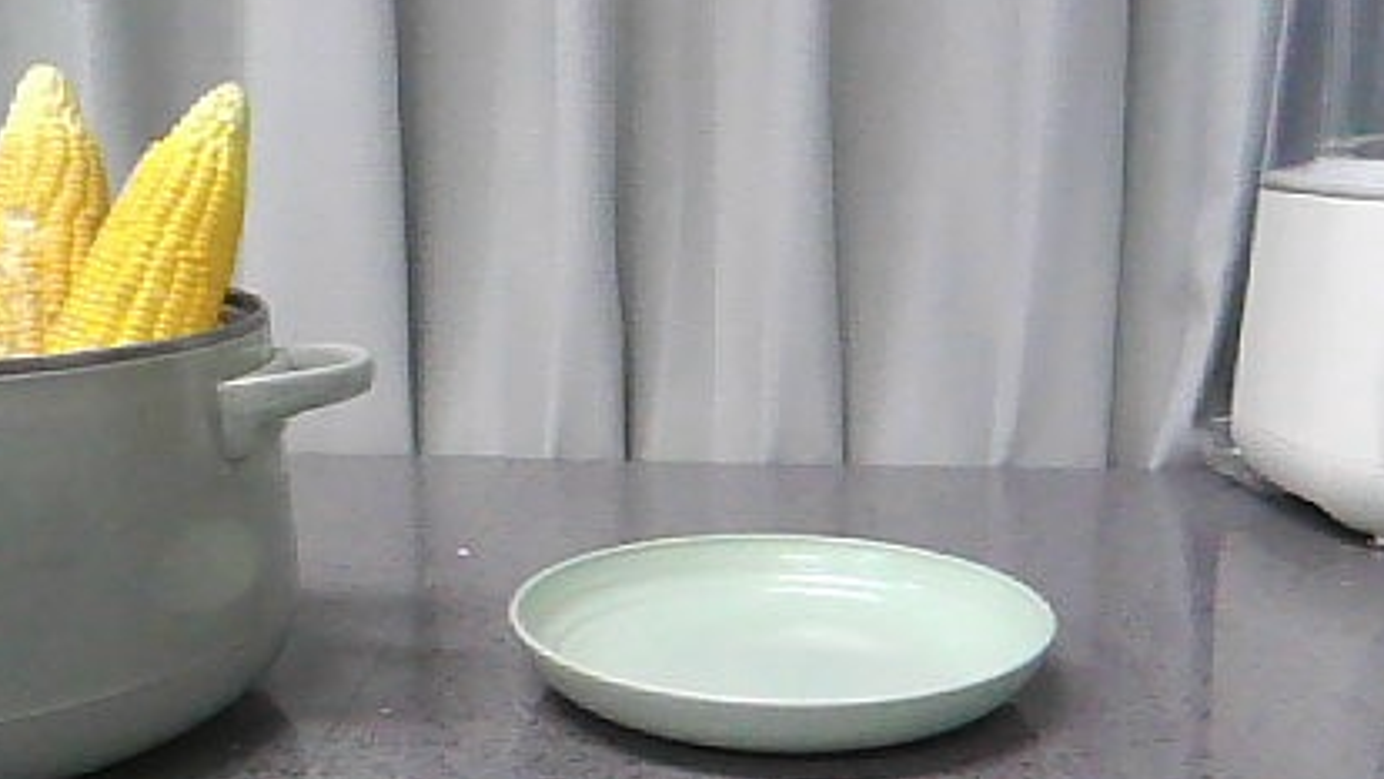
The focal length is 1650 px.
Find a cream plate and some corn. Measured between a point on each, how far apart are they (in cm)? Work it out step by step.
Cream plate: pixel (750, 643), depth ≈ 62.5 cm
Corn: pixel (158, 269), depth ≈ 54.7 cm
Gap in the image plane ≈ 23.5 cm
Depth gap = 62.5 − 54.7 = 7.8 cm
Straight-line distance = √(gap in the image plane² + depth gap²) = √(23.5² + 7.8²) = 24.8 cm
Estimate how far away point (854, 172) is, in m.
0.94
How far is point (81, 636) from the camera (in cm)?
46.9
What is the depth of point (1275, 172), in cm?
88.1
